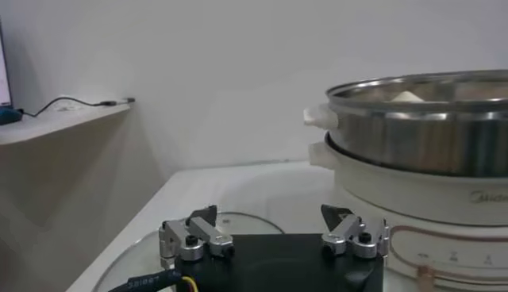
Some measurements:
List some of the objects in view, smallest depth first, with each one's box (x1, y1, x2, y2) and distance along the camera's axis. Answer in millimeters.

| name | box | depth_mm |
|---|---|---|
| white electric cooker | [310, 142, 508, 291] | 267 |
| white wall shelf | [0, 104, 130, 146] | 522 |

